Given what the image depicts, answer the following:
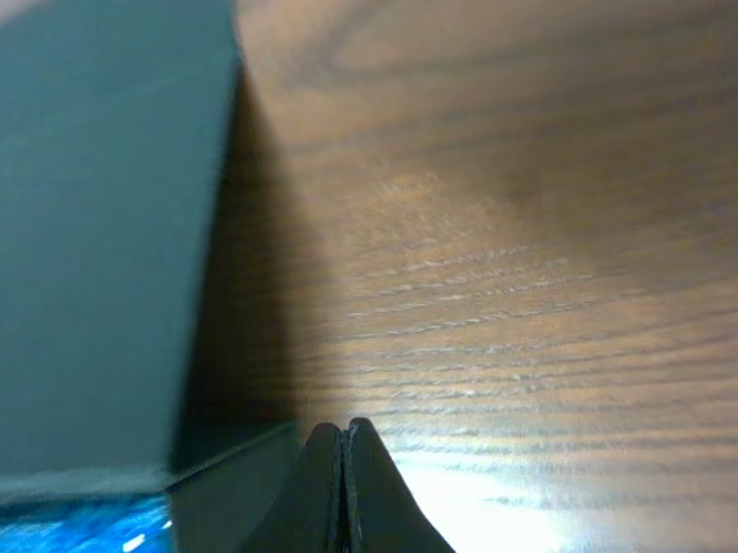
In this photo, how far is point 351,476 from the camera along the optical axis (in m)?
0.073

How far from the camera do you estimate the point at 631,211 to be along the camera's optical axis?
17.2 centimetres

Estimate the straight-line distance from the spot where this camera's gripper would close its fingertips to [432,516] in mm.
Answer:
115

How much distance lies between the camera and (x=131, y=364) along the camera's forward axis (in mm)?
155

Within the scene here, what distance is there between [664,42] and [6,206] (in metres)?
0.289

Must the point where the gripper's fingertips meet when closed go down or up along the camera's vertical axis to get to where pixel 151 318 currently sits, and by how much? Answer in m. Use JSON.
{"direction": "up", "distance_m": 0.020}

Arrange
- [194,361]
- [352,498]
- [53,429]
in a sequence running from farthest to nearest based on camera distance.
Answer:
1. [194,361]
2. [53,429]
3. [352,498]

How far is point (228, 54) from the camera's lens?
222 mm

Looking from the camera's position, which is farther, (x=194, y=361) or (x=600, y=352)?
(x=194, y=361)

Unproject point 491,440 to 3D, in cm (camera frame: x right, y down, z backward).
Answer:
(4.4, 6.0, -18.4)

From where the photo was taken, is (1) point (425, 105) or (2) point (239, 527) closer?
(2) point (239, 527)

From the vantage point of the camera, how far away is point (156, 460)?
135 millimetres

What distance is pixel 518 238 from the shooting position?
0.183 meters

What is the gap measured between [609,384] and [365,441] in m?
0.121

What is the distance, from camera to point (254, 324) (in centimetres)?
21.5

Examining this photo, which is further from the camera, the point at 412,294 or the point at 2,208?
the point at 2,208

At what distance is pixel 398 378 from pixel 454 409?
2.3 centimetres

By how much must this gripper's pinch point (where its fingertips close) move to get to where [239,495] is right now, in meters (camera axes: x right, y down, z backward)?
(-0.040, 0.041, -0.075)

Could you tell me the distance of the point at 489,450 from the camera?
18.4 cm

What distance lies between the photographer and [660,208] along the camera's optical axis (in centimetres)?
17.0

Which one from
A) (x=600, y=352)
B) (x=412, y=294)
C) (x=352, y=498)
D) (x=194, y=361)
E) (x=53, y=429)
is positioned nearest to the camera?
(x=352, y=498)

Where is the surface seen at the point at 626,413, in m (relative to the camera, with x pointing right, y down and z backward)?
(0.086, 0.046, -0.171)

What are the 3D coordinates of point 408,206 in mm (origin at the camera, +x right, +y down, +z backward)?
(15, -27, -196)

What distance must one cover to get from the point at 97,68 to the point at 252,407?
7.47 inches

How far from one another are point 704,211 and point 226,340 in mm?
186

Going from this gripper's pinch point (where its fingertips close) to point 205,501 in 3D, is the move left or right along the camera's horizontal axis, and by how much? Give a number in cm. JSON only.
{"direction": "left", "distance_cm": 4.6}

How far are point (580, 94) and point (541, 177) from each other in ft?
0.102
